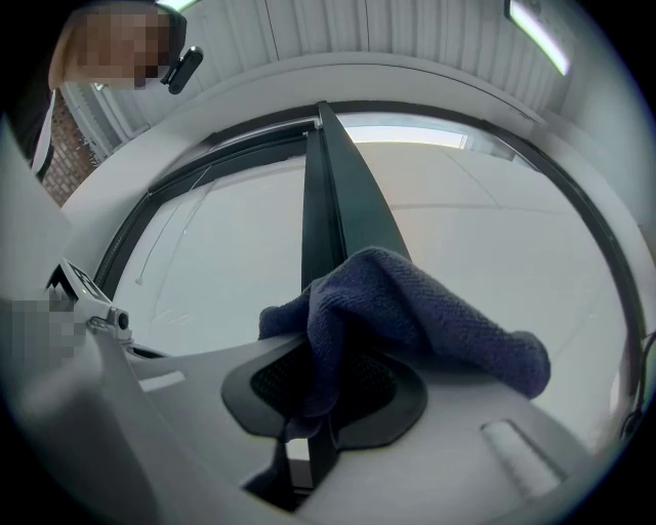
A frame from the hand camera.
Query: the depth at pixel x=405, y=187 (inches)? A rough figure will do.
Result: about 13 in
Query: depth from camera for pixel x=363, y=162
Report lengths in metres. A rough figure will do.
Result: about 0.23 m
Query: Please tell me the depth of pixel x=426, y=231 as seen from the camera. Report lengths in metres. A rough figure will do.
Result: about 0.27 m
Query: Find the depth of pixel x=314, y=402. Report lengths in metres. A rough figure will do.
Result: about 0.08 m
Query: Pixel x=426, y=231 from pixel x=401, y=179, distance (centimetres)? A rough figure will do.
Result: about 18 cm
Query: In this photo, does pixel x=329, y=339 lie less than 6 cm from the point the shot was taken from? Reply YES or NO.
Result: NO
